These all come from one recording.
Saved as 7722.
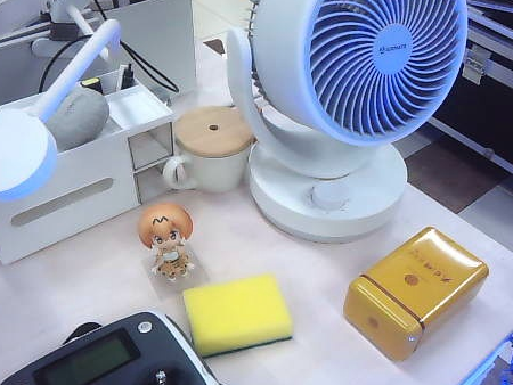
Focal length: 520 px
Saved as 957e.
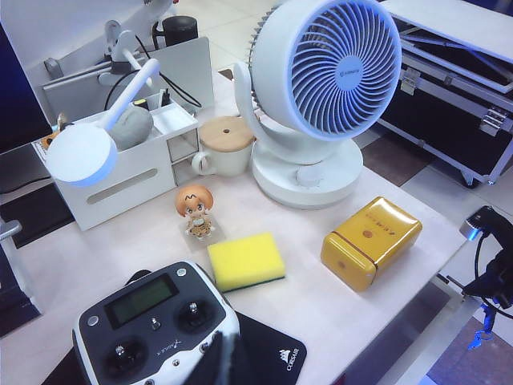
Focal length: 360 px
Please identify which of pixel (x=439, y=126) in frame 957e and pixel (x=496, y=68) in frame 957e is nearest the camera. Pixel (x=496, y=68) in frame 957e.
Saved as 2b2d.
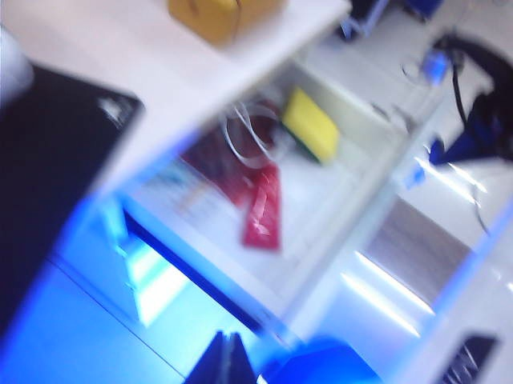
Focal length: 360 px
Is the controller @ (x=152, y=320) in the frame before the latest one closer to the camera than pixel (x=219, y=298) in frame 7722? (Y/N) Y.
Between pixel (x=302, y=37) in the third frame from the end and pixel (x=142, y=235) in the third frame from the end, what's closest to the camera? Pixel (x=302, y=37) in the third frame from the end.
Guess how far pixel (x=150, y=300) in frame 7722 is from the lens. 0.570 meters.
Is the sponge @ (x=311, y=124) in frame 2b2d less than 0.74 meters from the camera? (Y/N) Y.
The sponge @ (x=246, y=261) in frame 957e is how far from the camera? 0.530 meters.
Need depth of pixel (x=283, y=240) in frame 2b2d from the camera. 0.491 meters.
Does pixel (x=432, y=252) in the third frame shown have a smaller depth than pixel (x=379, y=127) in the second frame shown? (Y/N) Y.
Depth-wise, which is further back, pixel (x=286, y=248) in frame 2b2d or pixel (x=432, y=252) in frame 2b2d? Pixel (x=432, y=252) in frame 2b2d.
